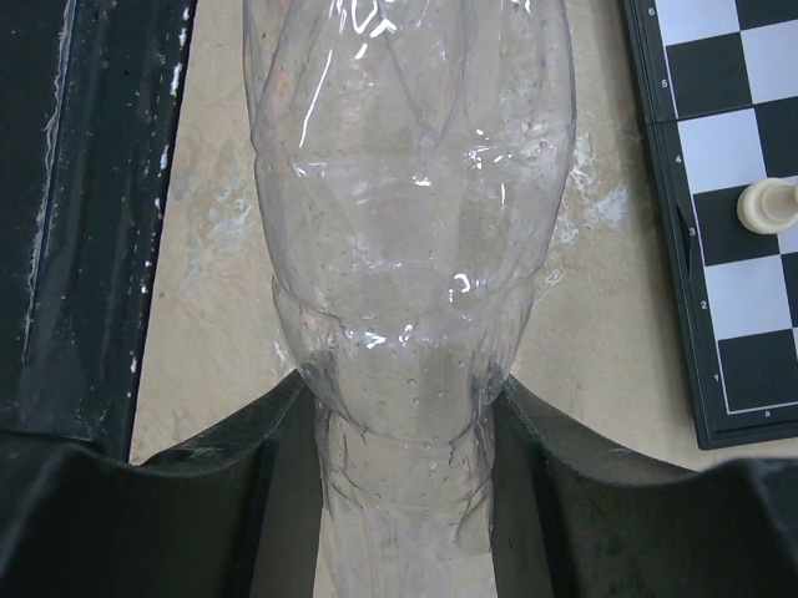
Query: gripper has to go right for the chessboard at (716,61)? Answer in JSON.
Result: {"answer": true}
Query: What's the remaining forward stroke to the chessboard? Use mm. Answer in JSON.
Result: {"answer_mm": 156}
